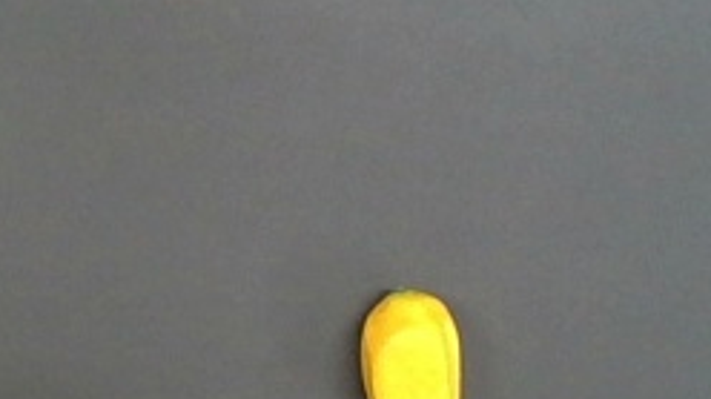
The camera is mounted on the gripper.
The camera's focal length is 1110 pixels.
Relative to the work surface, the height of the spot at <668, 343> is 0.0 cm.
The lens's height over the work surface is 59.4 cm.
